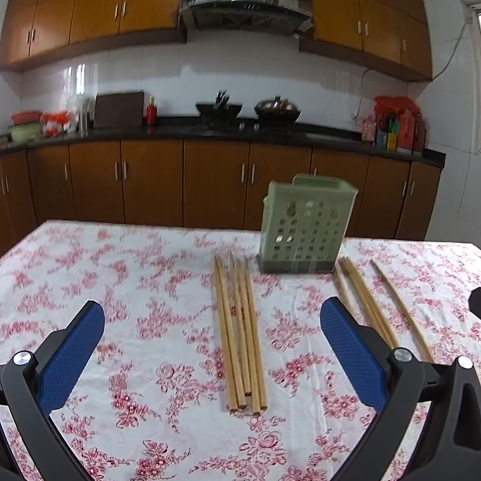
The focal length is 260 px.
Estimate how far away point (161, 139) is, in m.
1.392
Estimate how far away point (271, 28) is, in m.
1.458
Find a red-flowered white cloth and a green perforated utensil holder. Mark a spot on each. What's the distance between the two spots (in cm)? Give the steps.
Red-flowered white cloth: at (112, 290), depth ≈ 32.8 cm
Green perforated utensil holder: at (304, 223), depth ≈ 35.4 cm
Difference in the image plane ≈ 28.1 cm
Depth difference = 35.4 − 32.8 = 2.6 cm
Total distance = √(difference in the image plane² + depth difference²) = √(28.1² + 2.6²) = 28.2 cm
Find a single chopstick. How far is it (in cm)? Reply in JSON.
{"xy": [401, 307], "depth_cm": 29.6}
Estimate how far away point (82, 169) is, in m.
1.459
